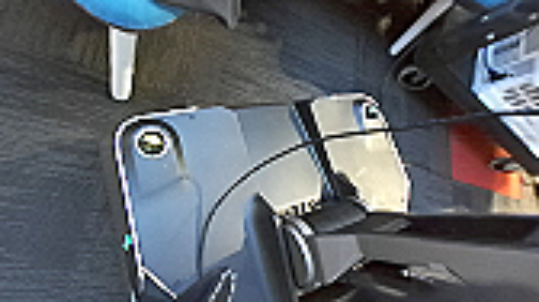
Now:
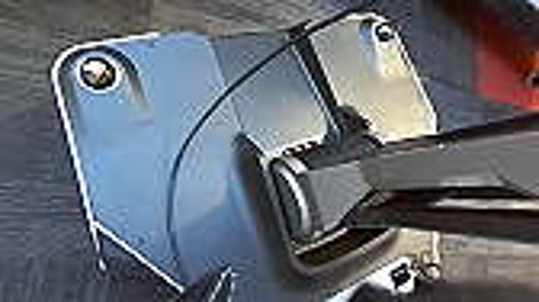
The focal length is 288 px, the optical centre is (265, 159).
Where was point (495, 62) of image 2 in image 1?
[465, 150]
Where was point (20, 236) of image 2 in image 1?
out of view
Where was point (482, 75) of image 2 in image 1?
[454, 161]
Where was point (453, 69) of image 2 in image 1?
[431, 156]
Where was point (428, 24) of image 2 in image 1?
[411, 116]
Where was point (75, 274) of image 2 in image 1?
out of view
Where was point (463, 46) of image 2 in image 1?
[439, 136]
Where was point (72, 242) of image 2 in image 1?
out of view
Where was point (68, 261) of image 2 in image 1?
out of view
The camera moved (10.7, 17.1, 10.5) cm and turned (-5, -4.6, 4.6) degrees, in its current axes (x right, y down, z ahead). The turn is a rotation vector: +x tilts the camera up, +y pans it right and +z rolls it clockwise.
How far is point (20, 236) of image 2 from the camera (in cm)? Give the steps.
Same point in image 1: out of view, so can't triangulate
Estimated depth ≈ 56.7 cm
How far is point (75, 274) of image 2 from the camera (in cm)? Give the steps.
Same point in image 1: out of view, so can't triangulate
Estimated depth ≈ 59.4 cm
